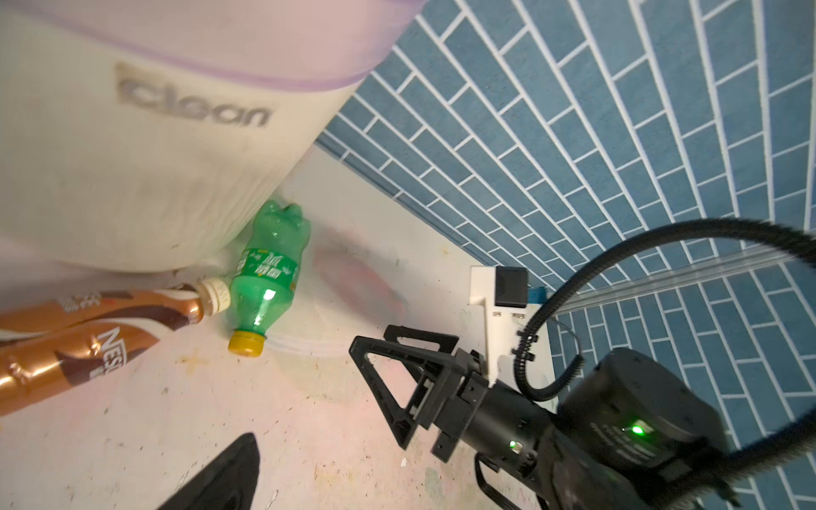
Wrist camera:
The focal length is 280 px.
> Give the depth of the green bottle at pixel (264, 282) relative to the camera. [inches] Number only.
11.1
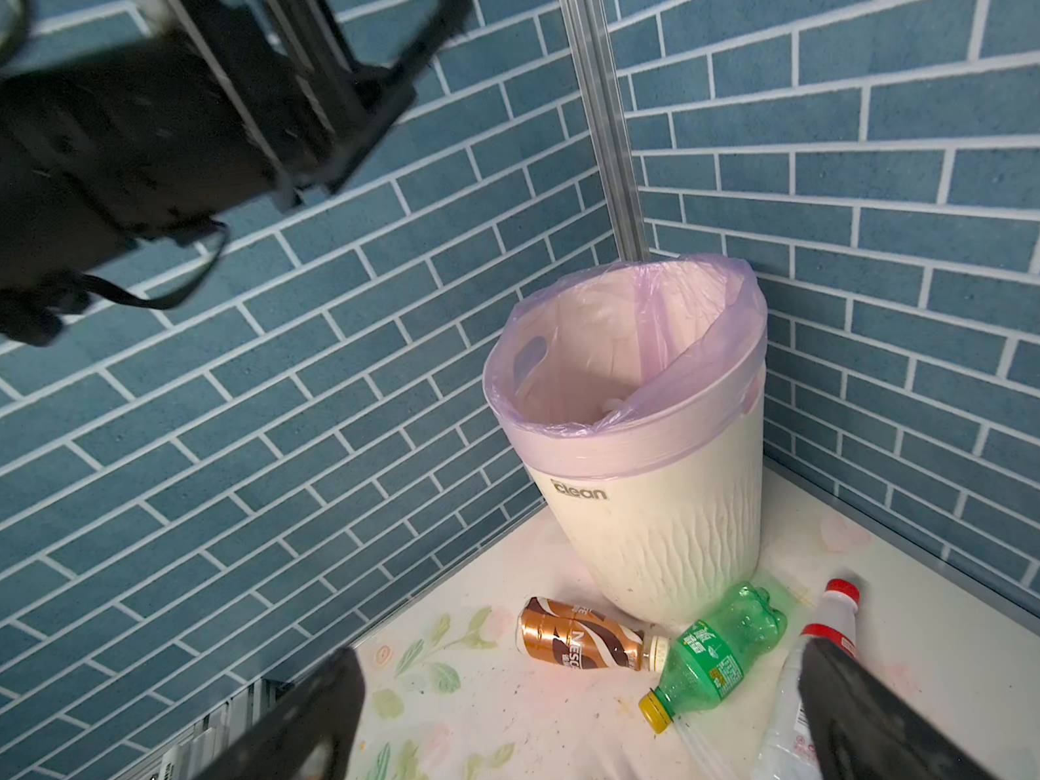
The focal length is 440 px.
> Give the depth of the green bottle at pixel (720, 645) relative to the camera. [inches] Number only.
16.4
